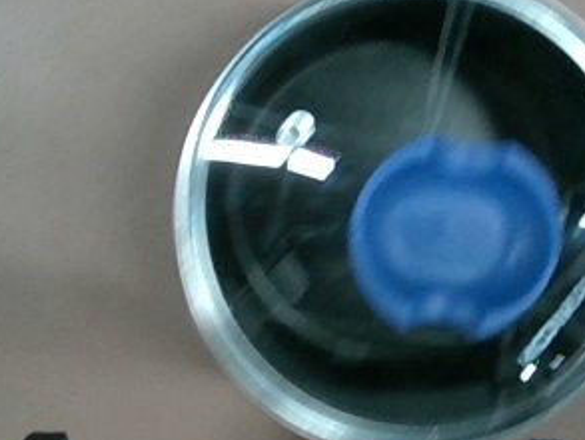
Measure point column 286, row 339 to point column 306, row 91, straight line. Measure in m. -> 0.095 metres or so.
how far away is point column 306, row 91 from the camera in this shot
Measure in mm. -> It's 301 millimetres away.
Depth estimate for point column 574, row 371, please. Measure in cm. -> Depth: 27.9 centimetres.
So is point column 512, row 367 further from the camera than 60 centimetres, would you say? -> no
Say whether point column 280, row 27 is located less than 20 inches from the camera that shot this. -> yes
